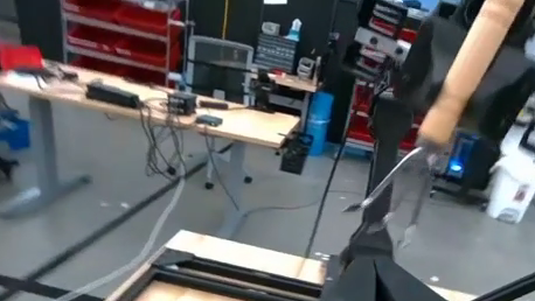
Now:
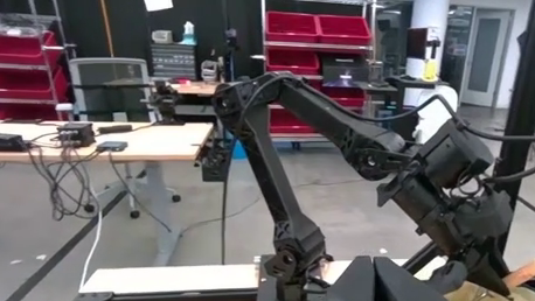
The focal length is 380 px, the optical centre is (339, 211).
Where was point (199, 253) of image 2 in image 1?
[259, 236]
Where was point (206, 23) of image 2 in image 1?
[312, 23]
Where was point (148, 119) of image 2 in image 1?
[242, 102]
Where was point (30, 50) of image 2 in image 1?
[158, 22]
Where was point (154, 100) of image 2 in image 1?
[254, 86]
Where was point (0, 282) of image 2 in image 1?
[88, 219]
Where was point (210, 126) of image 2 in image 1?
[297, 119]
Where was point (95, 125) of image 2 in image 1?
[198, 98]
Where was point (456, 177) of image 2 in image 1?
moved
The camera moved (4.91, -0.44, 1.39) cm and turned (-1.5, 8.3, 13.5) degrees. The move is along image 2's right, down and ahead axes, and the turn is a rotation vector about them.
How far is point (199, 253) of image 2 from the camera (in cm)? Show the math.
Same point in image 1: (259, 236)
Lens distortion: small
With the camera's turn undone = (259, 236) rotated by (1.5, -8.3, -13.5) degrees = (207, 252)
Shift in x = 207 - 199 = 8 px, too small to triangulate
Estimated depth ≈ 247.6 cm
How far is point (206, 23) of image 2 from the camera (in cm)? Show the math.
Same point in image 1: (312, 23)
Lens distortion: small
With the camera's turn undone = (312, 23) rotated by (1.5, -8.3, -13.5) degrees = (209, 23)
Shift in x = 209 - 206 = 3 px, too small to triangulate
Estimated depth ≈ 422.2 cm
